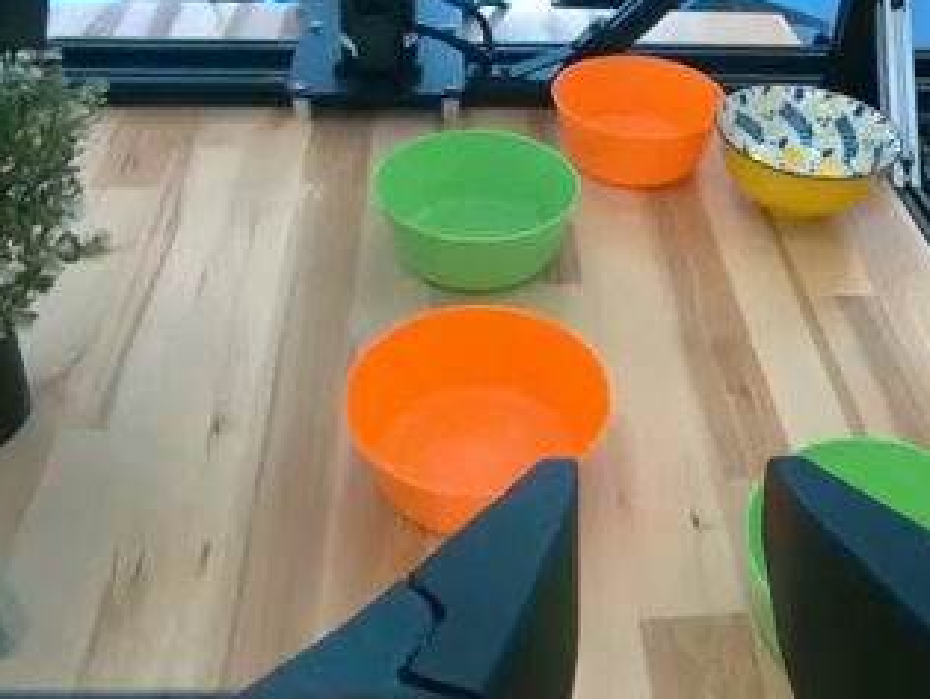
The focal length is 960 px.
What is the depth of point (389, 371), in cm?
45.4
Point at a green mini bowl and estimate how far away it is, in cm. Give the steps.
Pixel: (475, 188)
Endpoints: (383, 211), (570, 211)
Size in the image = 570 - 383 = 187 px
Actual size ≈ 11.2 cm
Depth = focal length · actual size / size in the image = 960 · 11.2 / 187 = 57.5 cm
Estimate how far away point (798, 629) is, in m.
0.093
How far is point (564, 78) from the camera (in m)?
0.679
